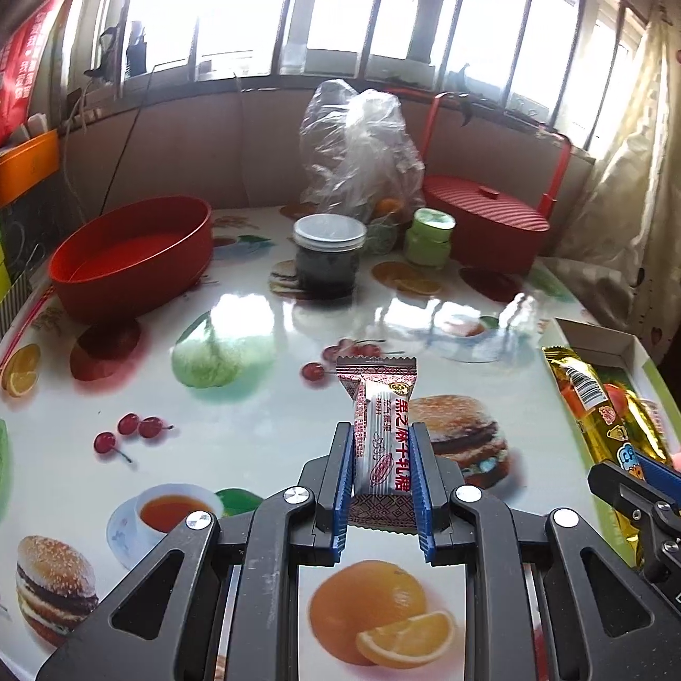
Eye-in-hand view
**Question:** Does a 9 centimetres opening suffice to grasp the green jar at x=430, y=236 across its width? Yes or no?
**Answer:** Yes

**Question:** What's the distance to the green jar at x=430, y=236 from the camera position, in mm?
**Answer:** 351 millimetres

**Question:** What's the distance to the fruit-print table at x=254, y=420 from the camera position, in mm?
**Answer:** 205 millimetres

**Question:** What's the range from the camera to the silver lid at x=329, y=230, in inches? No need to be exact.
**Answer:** 11 inches

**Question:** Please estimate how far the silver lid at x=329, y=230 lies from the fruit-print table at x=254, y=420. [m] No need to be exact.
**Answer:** 0.19 metres

